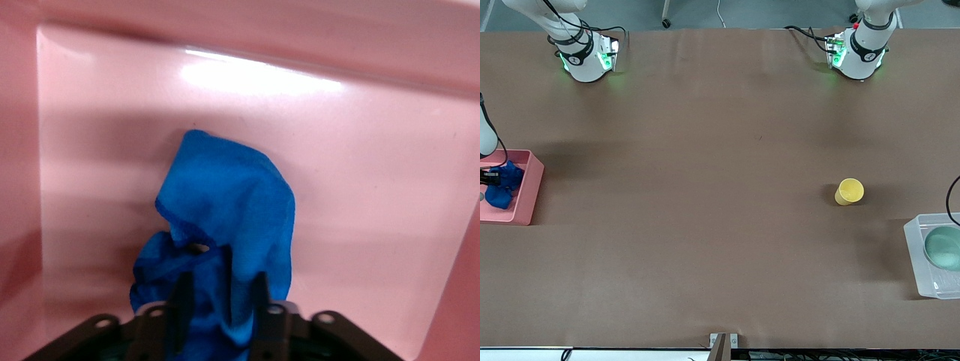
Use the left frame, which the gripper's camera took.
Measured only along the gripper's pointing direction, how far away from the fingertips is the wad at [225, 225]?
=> 6 mm.
